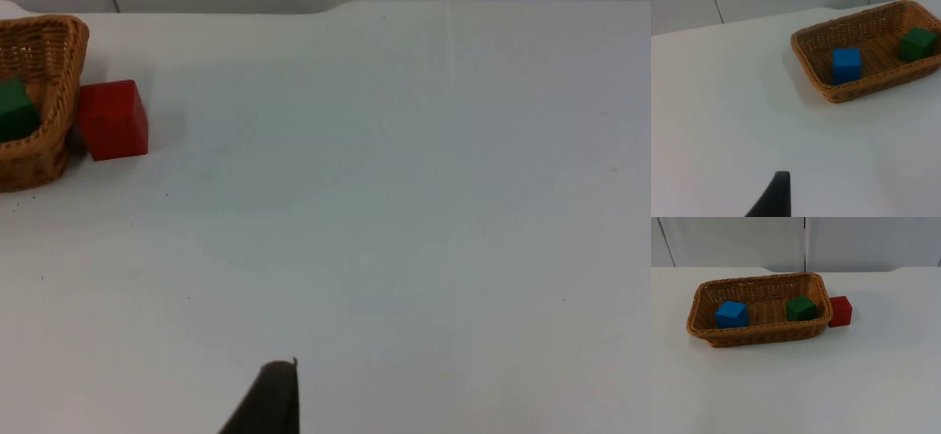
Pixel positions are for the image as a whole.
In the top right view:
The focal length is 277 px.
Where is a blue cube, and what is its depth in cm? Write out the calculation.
Position in the image: (847, 66)
Edges: (832, 66), (861, 66)
Size in the image = 861 - 832 = 29 px
Actual size ~ 5.0 cm
Depth = focal length * actual size / size in the image = 277 * 5.0 / 29 = 47.8 cm
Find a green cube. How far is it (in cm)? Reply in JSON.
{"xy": [917, 42], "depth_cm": 51.8}
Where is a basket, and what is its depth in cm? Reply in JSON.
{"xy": [864, 88], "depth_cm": 49.3}
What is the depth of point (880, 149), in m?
0.453
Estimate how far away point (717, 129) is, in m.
0.506
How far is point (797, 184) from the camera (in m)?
0.424
